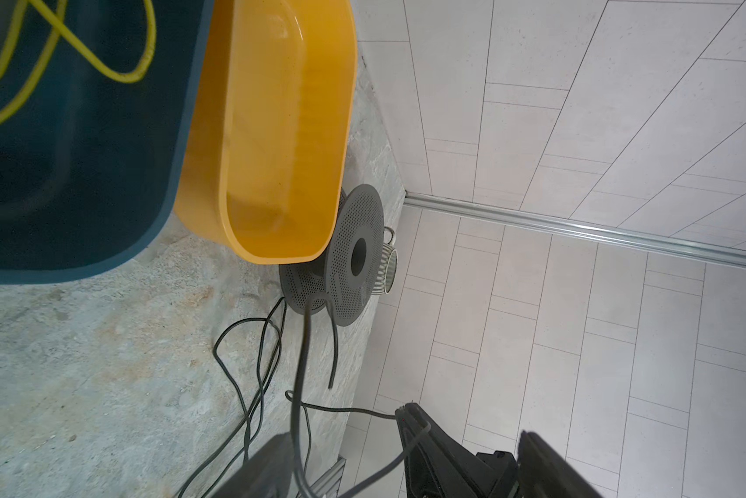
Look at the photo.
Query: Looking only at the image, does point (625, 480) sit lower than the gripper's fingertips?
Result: Yes
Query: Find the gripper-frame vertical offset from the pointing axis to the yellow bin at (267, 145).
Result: Up: 0.068 m
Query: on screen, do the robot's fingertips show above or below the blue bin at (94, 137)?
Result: Below
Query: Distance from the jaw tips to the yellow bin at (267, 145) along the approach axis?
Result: ~0.273 m
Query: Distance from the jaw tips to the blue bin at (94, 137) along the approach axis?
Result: ~0.122 m
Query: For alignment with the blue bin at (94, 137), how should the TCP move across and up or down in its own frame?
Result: Left: 0.172 m / up: 0.081 m
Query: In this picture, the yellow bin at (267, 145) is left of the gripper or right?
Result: Left
